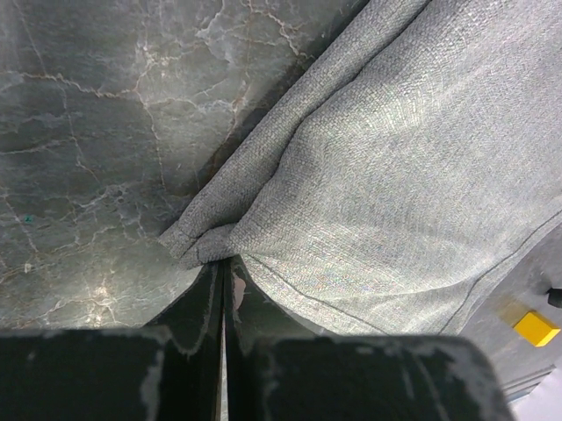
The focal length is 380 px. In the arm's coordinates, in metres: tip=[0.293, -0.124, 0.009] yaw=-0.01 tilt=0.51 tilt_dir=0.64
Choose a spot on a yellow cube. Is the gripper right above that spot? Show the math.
Yellow cube: pixel (536, 328)
Spot straight below the gripper: (221, 255)
Gap right in the image ≈ 0.353 m
Gap up in the image ≈ -0.221 m
Image right, in the arm's axes = (cos(yaw), sin(yaw)) = (cos(-0.01), sin(-0.01)) = (1.000, -0.010)
Image up, in the arm's axes = (-sin(yaw), cos(yaw)) = (0.010, 1.000)
Move = gap right × image right + gap up × image up = 0.353 × (1.000, -0.010) + (-0.221) × (0.010, 1.000) = (0.351, -0.225) m
New position = tip + move = (0.293, -0.124) + (0.351, -0.225) = (0.644, -0.349) m
Distance to move = √(0.351² + (-0.225)²) = 0.417 m
Lined up (within 0.02 m)? 0.417 ≥ 0.02, so no
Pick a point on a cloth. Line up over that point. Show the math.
Cloth: pixel (412, 167)
Spot straight below the gripper: (221, 255)
Gap right in the image ≈ 0.090 m
Gap up in the image ≈ 0.022 m
Image right, in the arm's axes = (cos(yaw), sin(yaw)) = (cos(-0.01), sin(-0.01)) = (1.000, -0.010)
Image up, in the arm's axes = (-sin(yaw), cos(yaw)) = (0.010, 1.000)
Move = gap right × image right + gap up × image up = 0.090 × (1.000, -0.010) + 0.022 × (0.010, 1.000) = (0.090, 0.021) m
New position = tip + move = (0.293, -0.124) + (0.090, 0.021) = (0.383, -0.103) m
Distance to move = √(0.090² + 0.021²) = 0.092 m
Already lined up (within 0.02 m)? 0.092 ≥ 0.02, so no
